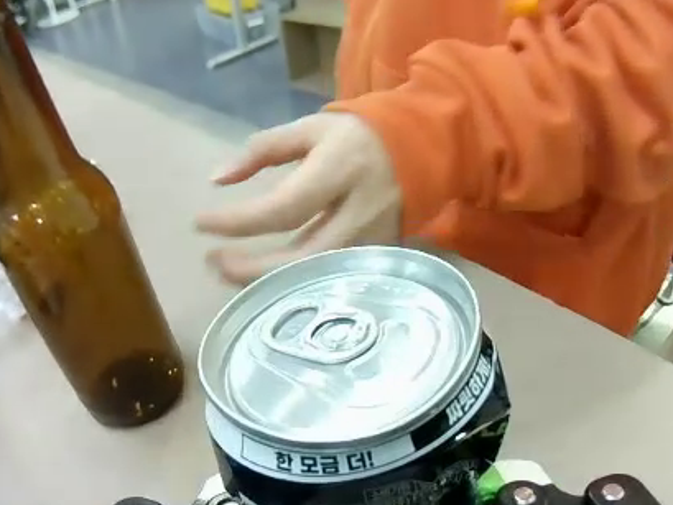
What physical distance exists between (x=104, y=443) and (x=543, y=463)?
0.655 feet

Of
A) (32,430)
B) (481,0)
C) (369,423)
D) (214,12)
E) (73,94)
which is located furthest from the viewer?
(214,12)

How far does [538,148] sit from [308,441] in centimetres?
24.0

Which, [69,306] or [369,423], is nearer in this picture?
[369,423]

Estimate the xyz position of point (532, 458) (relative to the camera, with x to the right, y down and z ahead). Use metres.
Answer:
(0.083, 0.087, 0.233)

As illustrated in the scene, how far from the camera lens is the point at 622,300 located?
1.334ft

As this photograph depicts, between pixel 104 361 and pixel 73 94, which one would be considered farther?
pixel 73 94

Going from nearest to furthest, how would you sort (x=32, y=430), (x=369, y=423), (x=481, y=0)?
(x=369, y=423)
(x=32, y=430)
(x=481, y=0)

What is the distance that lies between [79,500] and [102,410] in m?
0.04

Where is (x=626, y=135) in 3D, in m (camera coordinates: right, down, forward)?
(0.148, -0.061, 0.279)

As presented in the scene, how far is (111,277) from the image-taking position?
0.22 meters

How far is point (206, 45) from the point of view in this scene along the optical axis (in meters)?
3.33

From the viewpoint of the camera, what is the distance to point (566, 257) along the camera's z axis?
0.38m

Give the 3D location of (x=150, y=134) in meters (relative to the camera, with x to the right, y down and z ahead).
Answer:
(-0.164, -0.105, 0.504)

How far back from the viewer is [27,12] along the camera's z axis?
156.70 inches

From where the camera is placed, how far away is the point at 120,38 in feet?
12.15

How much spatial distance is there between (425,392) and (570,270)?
12.93 inches

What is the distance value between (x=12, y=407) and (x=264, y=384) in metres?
0.25

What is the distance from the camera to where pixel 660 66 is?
257 millimetres

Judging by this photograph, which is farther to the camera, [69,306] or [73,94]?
[73,94]

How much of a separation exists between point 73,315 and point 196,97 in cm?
268.9

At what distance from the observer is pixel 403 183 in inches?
11.56

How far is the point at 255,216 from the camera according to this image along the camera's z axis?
290 millimetres
